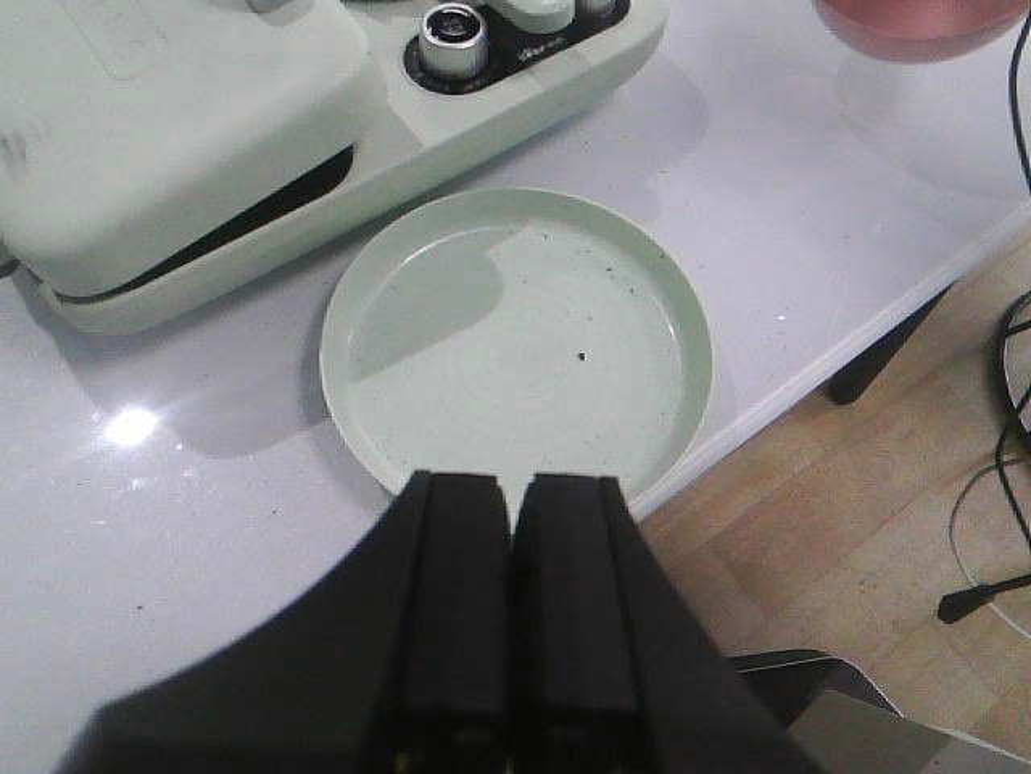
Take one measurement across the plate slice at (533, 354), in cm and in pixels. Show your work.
Actual size ≈ 18.4 cm
Opposite edges: (328, 311), (709, 392)
Size in the image = √((709 − 328)² + (392 − 311)²) = 390 px
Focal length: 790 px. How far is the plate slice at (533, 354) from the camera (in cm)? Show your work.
Distance from the camera = focal length × actual size / size in the image = 790 × 18.4 / 390 = 37.3 cm
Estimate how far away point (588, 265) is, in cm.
41.3
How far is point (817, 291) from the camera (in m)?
0.42
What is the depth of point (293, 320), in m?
0.39
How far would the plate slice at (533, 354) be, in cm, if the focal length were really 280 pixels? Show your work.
Distance from the camera = focal length × actual size / size in the image = 280 × 18.4 / 390 = 13.2 cm
